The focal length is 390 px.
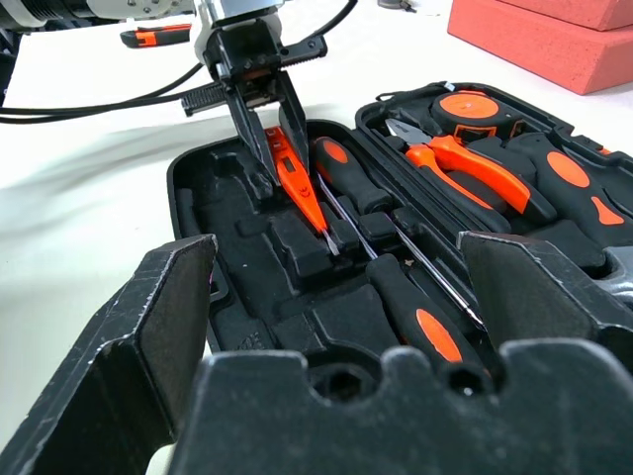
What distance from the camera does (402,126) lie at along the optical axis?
307 mm

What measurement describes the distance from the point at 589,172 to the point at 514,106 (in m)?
0.09

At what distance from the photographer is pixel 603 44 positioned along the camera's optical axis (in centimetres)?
37.5

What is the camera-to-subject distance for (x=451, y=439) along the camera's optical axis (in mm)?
41

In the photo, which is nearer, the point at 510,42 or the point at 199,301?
the point at 199,301

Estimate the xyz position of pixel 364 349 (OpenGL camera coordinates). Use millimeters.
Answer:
(22, -49, -172)

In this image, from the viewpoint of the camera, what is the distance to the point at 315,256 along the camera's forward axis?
214 millimetres

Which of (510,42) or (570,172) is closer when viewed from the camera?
(570,172)

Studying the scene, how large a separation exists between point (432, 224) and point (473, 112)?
5.18 inches

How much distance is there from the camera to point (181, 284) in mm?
75

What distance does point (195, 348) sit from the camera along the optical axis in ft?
0.26

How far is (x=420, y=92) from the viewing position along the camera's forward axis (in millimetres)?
331

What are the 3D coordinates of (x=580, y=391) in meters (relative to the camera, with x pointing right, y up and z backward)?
(0.031, -0.018, -0.045)

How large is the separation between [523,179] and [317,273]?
5.86 inches

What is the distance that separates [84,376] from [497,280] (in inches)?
3.06

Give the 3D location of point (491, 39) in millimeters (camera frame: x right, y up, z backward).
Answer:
(223, 253, -486)

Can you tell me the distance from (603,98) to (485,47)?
0.522 ft

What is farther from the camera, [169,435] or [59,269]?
[59,269]

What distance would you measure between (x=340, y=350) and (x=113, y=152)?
0.938 ft

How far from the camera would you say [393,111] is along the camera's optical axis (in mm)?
325

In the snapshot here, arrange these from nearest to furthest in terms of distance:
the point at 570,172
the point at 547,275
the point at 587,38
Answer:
the point at 547,275, the point at 570,172, the point at 587,38

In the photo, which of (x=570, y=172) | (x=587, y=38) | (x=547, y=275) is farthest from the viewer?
(x=587, y=38)

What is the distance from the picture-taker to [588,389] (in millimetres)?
45
